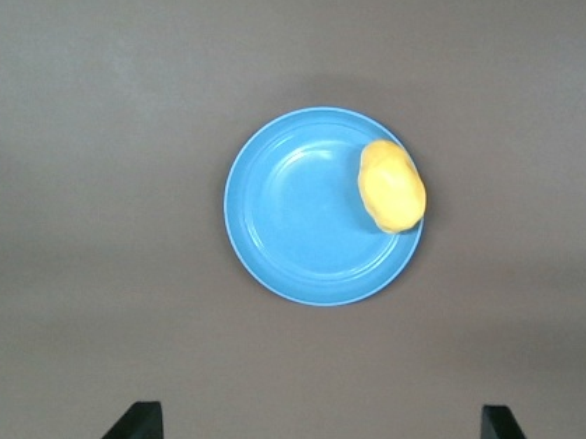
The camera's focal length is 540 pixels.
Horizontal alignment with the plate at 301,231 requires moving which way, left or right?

left

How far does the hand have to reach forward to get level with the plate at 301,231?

around 15.7 in

